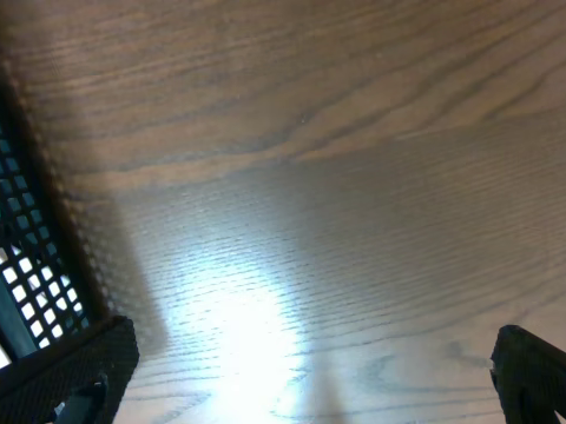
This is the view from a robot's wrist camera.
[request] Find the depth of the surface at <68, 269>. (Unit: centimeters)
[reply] 29.5 centimeters
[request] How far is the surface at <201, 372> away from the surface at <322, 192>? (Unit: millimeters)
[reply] 187 millimeters
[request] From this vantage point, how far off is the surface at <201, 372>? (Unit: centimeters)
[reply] 33.2 centimeters
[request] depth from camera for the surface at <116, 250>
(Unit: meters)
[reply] 0.305 meters
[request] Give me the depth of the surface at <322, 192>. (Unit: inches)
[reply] 11.3 inches
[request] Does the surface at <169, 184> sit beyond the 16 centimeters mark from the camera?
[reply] Yes
